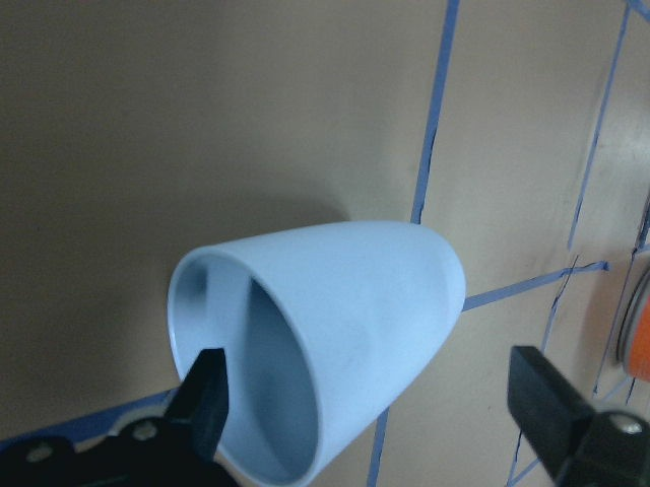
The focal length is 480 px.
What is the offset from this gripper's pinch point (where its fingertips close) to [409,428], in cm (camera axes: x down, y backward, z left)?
(9.0, -16.7, -4.1)

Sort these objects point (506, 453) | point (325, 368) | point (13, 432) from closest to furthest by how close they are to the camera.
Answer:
point (325, 368) → point (13, 432) → point (506, 453)

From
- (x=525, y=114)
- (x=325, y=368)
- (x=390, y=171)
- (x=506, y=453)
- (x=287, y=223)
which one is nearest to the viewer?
(x=325, y=368)

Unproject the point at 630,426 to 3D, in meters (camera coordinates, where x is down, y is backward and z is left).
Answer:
(0.037, -0.096, -0.060)

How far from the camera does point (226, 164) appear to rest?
0.568 feet

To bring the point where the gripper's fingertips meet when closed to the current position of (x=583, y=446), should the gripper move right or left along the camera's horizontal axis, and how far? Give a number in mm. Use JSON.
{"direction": "right", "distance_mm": 37}

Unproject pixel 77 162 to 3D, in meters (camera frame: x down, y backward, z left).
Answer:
(-0.023, -0.139, 0.075)

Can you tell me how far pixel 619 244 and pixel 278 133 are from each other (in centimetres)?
50.3

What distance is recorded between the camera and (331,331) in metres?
0.13

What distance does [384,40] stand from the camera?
0.685 ft

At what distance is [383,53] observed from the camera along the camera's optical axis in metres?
0.21

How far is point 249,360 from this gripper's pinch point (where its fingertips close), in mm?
48

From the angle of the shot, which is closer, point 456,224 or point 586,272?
point 456,224

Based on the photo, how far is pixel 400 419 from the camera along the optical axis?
1.027ft

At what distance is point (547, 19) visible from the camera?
299 mm

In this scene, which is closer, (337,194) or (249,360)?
(249,360)

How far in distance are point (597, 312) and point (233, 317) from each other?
1.719 feet

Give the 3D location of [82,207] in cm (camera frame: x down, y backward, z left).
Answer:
(-1.0, -14.4, 7.6)

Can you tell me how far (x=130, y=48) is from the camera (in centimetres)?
14.1

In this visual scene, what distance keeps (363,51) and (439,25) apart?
0.05 meters

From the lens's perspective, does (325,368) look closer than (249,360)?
Yes

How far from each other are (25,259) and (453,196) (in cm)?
21.8

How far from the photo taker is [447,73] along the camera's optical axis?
0.24 metres

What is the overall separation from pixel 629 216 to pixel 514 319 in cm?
25.4

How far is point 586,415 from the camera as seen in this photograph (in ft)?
0.35

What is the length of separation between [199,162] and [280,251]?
0.163 ft

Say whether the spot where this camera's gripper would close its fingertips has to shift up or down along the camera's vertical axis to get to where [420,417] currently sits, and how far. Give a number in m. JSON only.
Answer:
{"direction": "down", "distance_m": 0.084}
